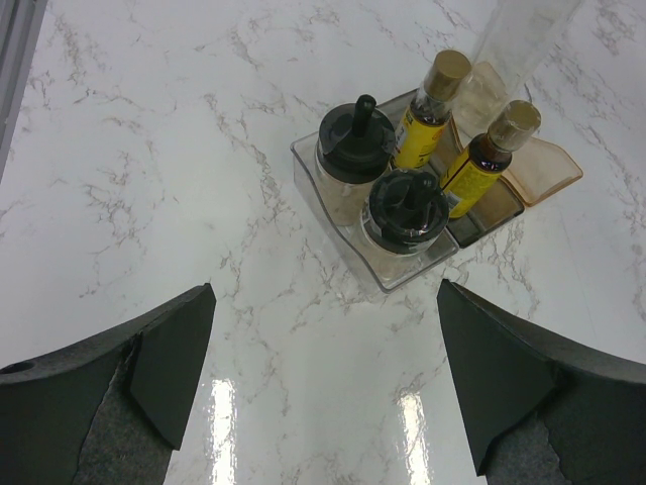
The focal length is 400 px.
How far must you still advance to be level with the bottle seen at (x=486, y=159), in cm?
About 17.3 centimeters

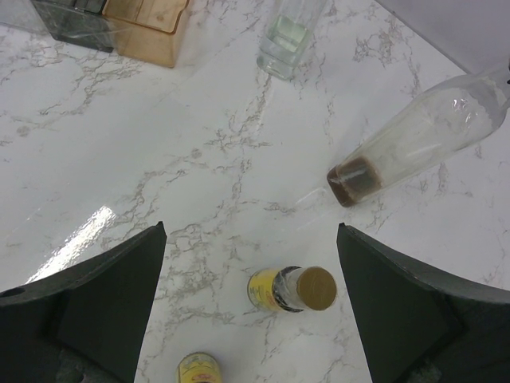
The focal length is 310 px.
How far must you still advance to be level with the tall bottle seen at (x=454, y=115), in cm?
About 10.7 centimeters

